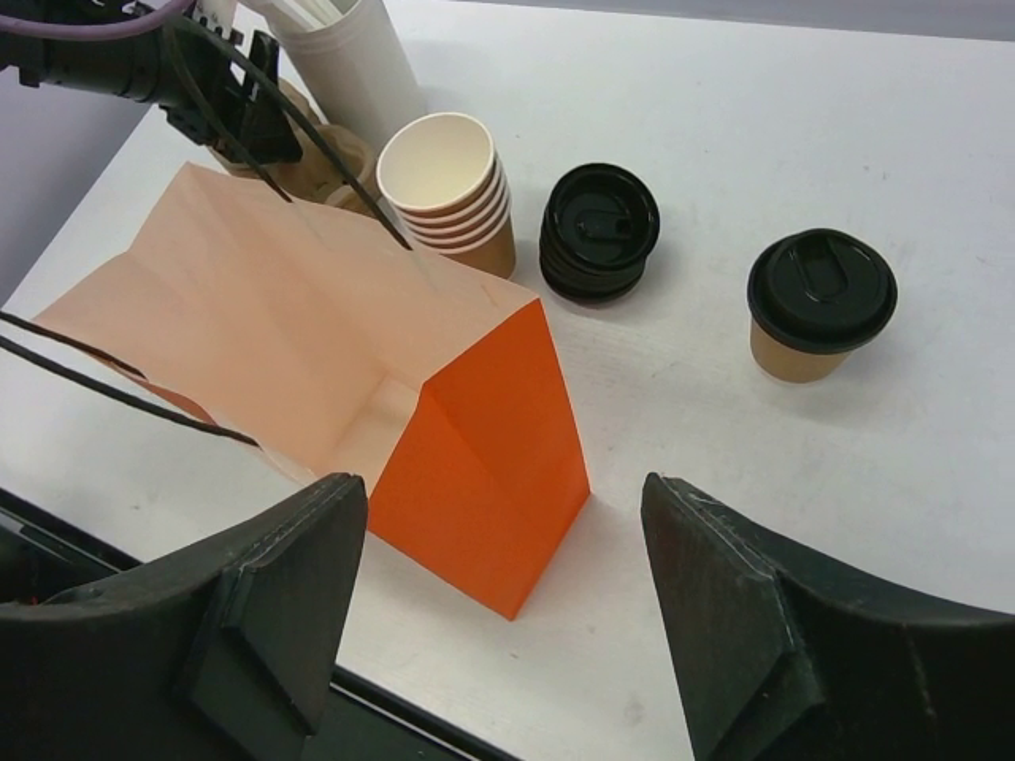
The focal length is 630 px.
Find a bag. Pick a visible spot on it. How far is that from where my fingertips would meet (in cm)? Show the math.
Where the fingertips would meet: at (492, 457), depth ~ 14.9 cm
Bag: at (368, 357), depth ~ 49.5 cm
Ahead = object depth - fingertip depth = 49.5 - 14.9 = 34.6 cm
Right of the fingertips ~ -10.4 cm
Down from the fingertips ~ -3.5 cm
Total distance = sqrt(ahead**2 + right**2 + down**2) = sqrt(34.6**2 + (-10.4)**2 + (-3.5)**2) = 36.3 cm
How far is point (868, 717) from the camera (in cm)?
5.9
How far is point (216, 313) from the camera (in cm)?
35.3
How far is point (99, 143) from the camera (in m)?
0.780
